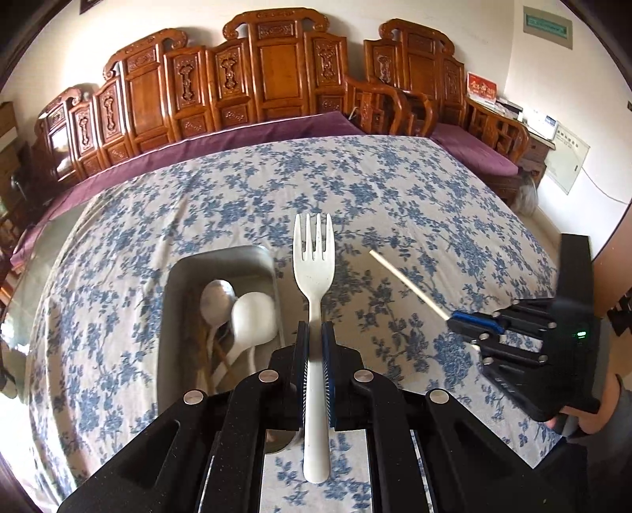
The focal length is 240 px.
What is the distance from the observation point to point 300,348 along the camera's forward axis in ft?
0.326

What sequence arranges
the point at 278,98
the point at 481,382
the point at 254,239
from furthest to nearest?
the point at 278,98 > the point at 254,239 > the point at 481,382

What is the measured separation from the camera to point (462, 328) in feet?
0.657

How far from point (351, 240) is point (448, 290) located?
15.3cm

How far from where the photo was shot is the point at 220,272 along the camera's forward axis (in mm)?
280

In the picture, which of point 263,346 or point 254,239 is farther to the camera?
point 254,239

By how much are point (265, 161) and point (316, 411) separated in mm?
522

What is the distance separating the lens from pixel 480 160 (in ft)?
2.580

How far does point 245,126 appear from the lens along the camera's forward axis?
0.968 m

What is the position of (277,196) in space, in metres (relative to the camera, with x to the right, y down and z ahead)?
(-0.066, -0.126, 0.411)

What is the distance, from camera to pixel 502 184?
868 millimetres

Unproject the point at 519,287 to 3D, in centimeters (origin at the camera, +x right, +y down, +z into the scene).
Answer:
(32.6, 3.1, 28.6)

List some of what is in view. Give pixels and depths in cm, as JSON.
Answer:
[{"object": "grey metal rectangular tray", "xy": [221, 257], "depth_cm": 26.6}, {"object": "blue-flowered tablecloth", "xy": [375, 189], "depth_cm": 42.8}, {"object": "white plastic fork", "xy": [314, 276], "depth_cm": 16.9}]

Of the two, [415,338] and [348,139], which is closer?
[415,338]

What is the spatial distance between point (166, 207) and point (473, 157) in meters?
1.093

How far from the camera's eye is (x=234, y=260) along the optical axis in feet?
0.893

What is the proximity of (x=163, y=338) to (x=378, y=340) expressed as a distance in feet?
0.729

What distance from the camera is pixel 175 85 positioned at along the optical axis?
2.588ft
